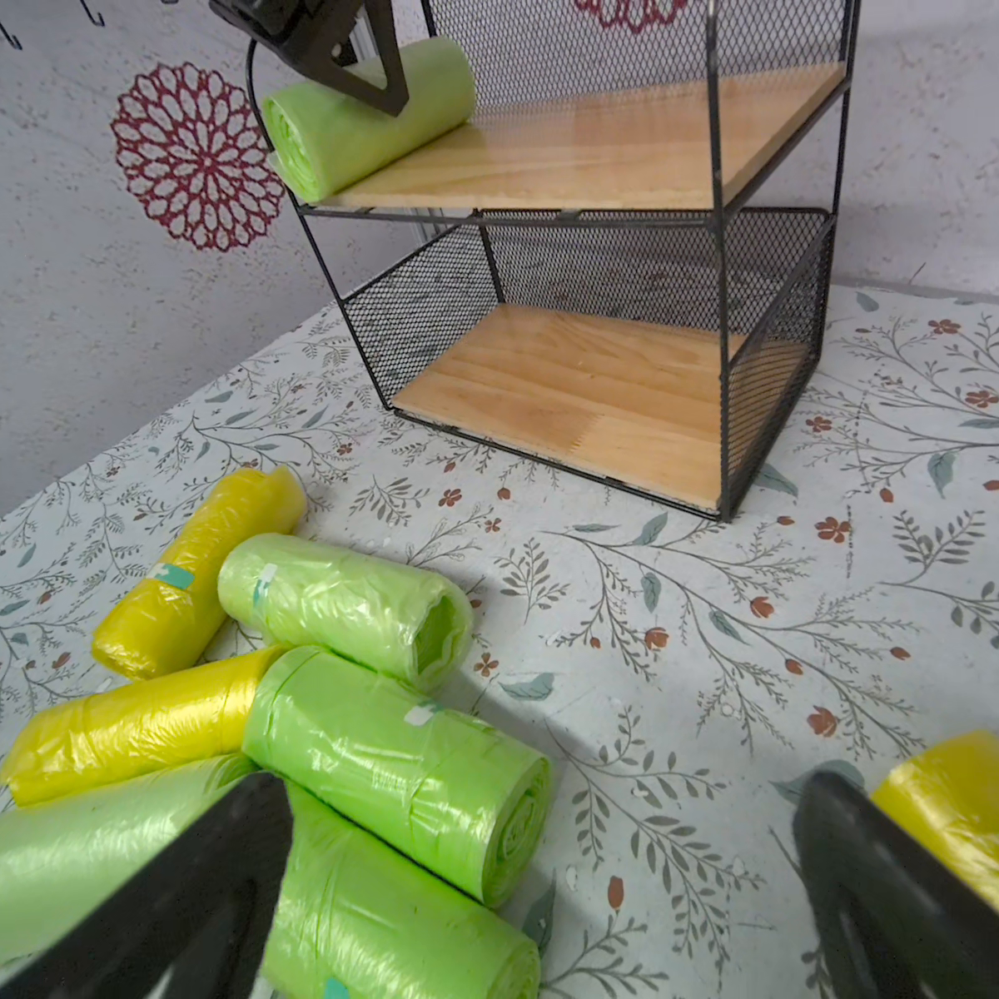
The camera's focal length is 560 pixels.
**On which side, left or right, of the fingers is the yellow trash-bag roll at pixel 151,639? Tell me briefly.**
Left!

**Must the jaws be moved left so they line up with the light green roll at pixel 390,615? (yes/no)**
yes

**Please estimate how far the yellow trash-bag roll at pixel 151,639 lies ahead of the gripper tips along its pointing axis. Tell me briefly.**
Something like 17.4 cm.

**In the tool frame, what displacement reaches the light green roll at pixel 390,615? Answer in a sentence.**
It's 7.3 cm left, 7.9 cm down and 14.7 cm forward.

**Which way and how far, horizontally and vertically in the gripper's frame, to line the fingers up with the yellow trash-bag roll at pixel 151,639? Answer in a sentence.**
Go 21.6 cm left and 11.7 cm down.

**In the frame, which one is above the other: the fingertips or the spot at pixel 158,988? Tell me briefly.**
In the frame, the fingertips are above the spot at pixel 158,988.

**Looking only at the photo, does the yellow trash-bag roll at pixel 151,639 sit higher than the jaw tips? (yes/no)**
Yes.

